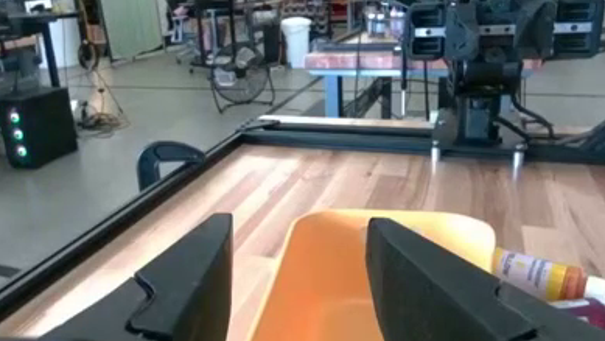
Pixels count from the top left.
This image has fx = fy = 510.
The camera is separated from the point at x=398, y=298 by 9.1 centimeters.
The straight-line distance between the point at x=398, y=298 and the point at x=352, y=58 is 174.6 centimeters.
The point at x=481, y=144 is at a depth of 73.4 centimeters.
Between the point at x=277, y=8 and the point at x=416, y=24, the one lying at greater depth is the point at x=277, y=8.
Between the point at x=445, y=137 and the point at x=352, y=58, the one that lies farther from the camera is the point at x=352, y=58.
From the viewpoint of this photo, the point at x=226, y=142 is 81.1 centimeters away.
